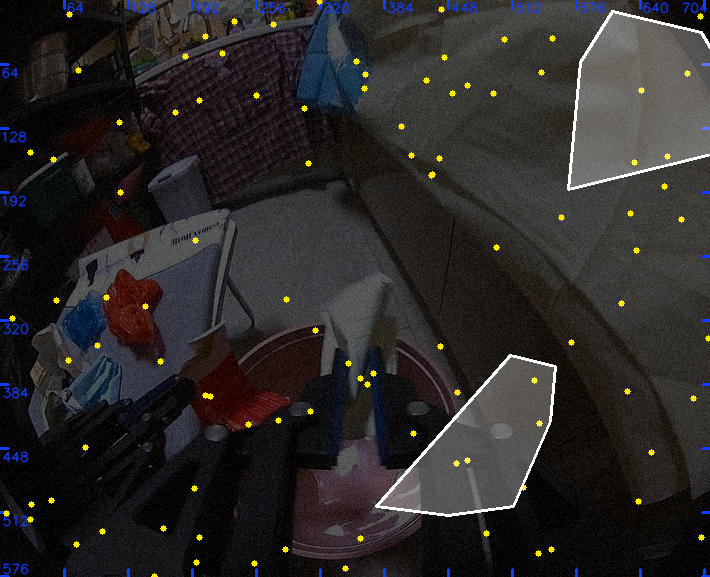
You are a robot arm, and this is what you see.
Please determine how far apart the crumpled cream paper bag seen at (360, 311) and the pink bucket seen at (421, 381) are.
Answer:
0.175 meters
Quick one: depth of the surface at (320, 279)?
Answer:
0.781 meters
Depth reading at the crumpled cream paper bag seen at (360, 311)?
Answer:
0.134 meters
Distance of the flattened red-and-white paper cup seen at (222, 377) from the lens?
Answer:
0.183 meters
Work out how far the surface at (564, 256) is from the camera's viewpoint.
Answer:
0.106 meters
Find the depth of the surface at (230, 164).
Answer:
1.016 meters
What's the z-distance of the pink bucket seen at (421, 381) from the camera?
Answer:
0.271 meters
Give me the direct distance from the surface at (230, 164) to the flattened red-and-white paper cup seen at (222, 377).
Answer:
1.130 meters
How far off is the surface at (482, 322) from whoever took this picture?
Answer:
0.324 meters
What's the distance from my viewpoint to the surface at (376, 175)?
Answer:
0.632 meters
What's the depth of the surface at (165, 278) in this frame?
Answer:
0.347 meters
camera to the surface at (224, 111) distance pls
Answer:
0.849 meters
